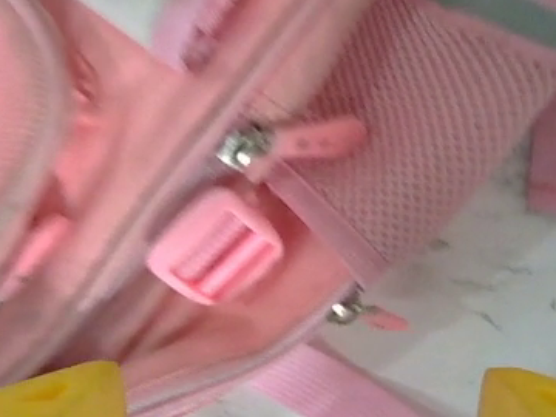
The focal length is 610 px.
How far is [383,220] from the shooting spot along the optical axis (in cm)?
16.9

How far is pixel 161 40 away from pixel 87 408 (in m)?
0.114

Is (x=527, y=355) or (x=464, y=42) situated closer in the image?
(x=464, y=42)

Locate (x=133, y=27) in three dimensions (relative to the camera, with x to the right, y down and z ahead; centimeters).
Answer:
(-4.1, -5.2, 17.3)

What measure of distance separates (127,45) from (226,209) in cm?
5.8

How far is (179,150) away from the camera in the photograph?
0.565 ft

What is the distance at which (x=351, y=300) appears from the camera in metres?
0.180

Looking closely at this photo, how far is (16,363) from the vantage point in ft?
0.636

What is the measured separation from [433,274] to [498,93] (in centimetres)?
8.9

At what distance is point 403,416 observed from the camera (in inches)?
8.88

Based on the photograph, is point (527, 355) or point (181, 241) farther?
point (527, 355)

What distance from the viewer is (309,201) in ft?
0.584

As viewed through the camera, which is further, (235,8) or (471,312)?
(471,312)

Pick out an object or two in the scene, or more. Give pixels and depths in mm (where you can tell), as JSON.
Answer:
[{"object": "pink buckle", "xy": [213, 250], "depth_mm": 177}, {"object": "mesh side pocket", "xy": [440, 104]}]

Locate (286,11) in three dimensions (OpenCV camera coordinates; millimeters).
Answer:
(2, -55, 167)

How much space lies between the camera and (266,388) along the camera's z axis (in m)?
0.237

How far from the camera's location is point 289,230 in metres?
0.187

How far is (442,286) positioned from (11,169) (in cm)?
15.3
